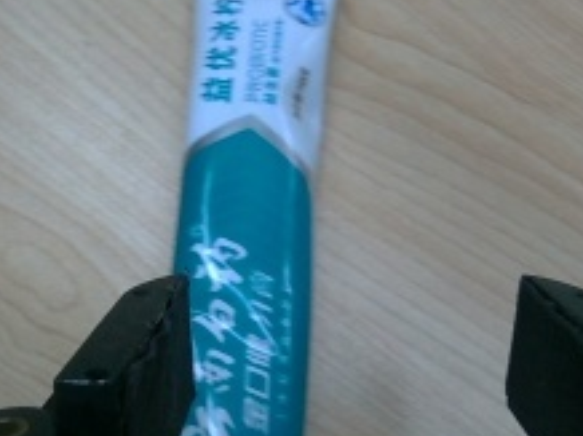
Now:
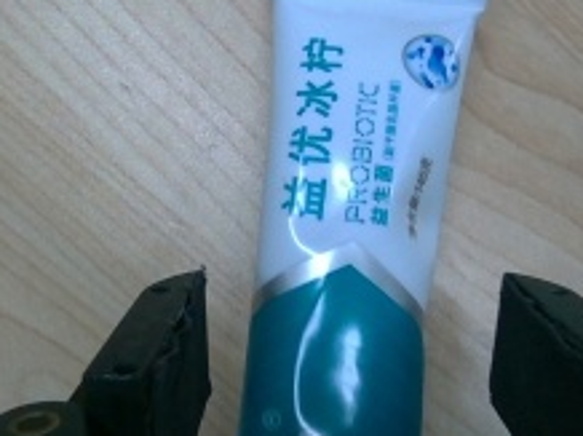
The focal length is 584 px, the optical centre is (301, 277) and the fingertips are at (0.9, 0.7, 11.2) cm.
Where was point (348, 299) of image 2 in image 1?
[250, 152]
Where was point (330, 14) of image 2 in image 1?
out of view
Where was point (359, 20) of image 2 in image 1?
out of view
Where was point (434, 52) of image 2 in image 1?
[306, 2]
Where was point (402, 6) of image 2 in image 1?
out of view
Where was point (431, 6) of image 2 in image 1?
out of view
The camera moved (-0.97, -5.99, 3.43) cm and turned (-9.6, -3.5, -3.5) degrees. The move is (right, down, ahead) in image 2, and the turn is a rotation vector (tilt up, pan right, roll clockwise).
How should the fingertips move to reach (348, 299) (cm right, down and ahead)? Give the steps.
In image 1: (250, 152)
Lens distortion: small
Without the rotation = (250, 152) rotated by (9.6, 3.5, 3.5) degrees = (295, 43)
Parallax in y = 43 - 299 = -256 px
Pixels from centre = 43 - 277 = -234 px
Depth = (focal length * move down - pixels from centre * move ahead) / parallax = (584 * (-5.99) - (-234) * 3.43) / (-256) = (-3498.16 - (-802.62)) / (-256) = -2695.54 / (-256) = 10.5 cm
Right of the camera = (x - centre x) * depth / focal length = (348 - 301) * 10.5 / 584 = 0.8 cm
Down from the camera = (y - centre y) * depth / focal length = (299 - 277) * 10.5 / 584 = 0.4 cm
From the fingertips = (right, down, depth) - fingertips = (0.8, 0.4, 10.5) - (0.9, 0.7, 11.2) = (-0.1, -0.3, -0.7) cm
Between the fingers? yes
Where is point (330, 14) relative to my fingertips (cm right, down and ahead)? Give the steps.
In image 1: out of view, so can't triangulate
Estimated depth ~ 11.8 cm
Right of the camera = (x - centre x) * depth / focal length = (330 - 301) * 11.8 / 584 = 0.6 cm
Down from the camera = (y - centre y) * depth / focal length = (14 - 277) * 11.8 / 584 = -5.3 cm
From the fingertips = (right, down, depth) - fingertips = (0.6, -5.3, 11.8) - (0.9, 0.7, 11.2) = (-0.3, -6.0, 0.6) cm
Between the fingers? no
